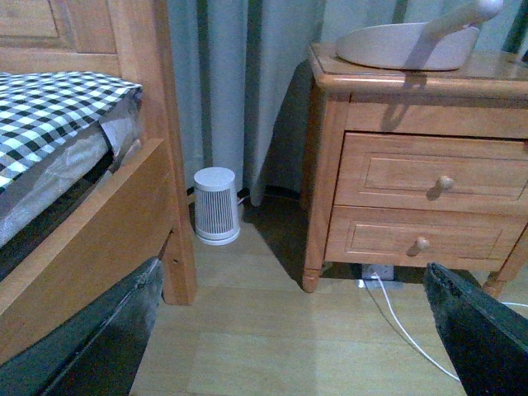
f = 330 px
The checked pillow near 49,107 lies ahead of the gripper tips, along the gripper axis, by 25.6 cm.
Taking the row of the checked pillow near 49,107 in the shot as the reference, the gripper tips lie below it.
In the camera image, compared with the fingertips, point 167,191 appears higher.
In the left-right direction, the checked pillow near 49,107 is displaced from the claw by 22.5 cm to the left.
